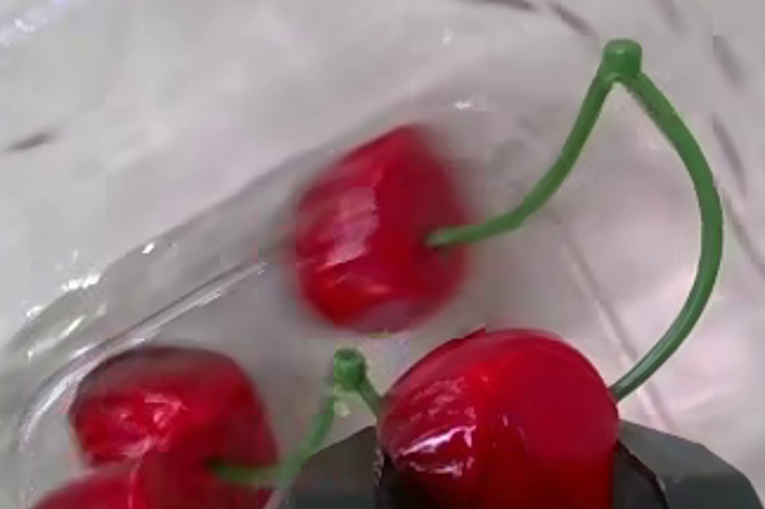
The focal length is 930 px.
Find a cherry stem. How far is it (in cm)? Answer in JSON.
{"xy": [349, 365], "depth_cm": 13.7}
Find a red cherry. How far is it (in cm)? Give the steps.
Pixel: (370, 275)
Edge pixels: (297, 283), (457, 197)
Size in pixels = √((457 − 297)² + (283 − 197)²) = 182 px
Real size ≈ 2.7 cm
Depth = focal length × real size / size in pixels = 930 × 2.7 / 182 = 13.8 cm
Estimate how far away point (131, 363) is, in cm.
13.3
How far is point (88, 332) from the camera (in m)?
0.155
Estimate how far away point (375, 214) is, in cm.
12.7
